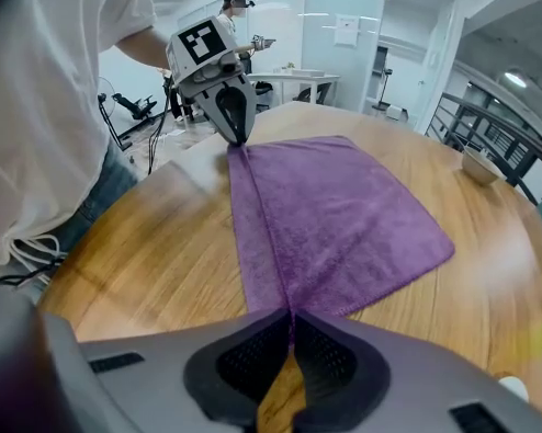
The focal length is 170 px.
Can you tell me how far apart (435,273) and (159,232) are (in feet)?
1.01

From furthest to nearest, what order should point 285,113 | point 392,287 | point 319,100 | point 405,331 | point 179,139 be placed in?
point 179,139, point 319,100, point 285,113, point 392,287, point 405,331

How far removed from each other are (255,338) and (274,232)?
0.11 meters

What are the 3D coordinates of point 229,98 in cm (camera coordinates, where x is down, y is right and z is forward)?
(-21.0, -7.8, 26.2)

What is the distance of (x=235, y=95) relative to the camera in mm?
253

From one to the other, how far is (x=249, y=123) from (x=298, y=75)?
6.120ft

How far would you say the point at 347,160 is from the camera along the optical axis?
247mm

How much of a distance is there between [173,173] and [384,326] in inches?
13.68

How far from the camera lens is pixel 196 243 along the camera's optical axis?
0.17m

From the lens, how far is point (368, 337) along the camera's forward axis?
55 mm

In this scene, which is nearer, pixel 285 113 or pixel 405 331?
pixel 405 331

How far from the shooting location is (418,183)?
0.659 ft

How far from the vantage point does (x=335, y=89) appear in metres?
2.01

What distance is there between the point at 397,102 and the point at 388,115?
0.75 m

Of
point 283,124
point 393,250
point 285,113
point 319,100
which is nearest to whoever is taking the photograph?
point 393,250

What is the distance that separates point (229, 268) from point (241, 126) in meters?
0.23

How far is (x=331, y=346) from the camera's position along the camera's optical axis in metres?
0.06

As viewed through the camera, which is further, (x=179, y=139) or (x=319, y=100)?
(x=179, y=139)

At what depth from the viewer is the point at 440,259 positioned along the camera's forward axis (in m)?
0.12

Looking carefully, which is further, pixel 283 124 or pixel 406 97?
pixel 406 97

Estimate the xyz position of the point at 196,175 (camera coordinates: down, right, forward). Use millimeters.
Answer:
(-64, -117, 252)

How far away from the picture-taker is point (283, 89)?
2.29 metres

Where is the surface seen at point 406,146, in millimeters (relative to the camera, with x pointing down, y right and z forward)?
(-169, 301, 287)
